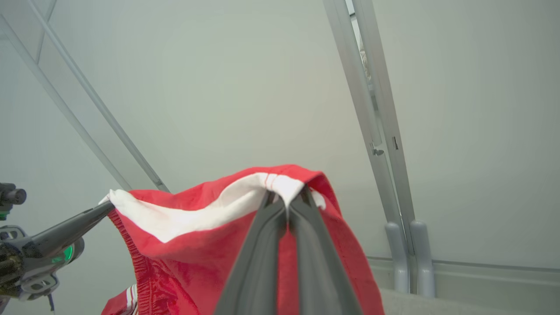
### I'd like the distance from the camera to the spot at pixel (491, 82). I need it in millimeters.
295 mm

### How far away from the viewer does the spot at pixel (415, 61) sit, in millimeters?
328 mm

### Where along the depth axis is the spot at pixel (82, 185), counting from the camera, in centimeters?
75.3 cm

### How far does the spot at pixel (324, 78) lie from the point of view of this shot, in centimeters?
40.7 cm

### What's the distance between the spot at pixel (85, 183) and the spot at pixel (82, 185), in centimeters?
1.1 cm

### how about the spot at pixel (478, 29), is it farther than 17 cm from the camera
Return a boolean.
True

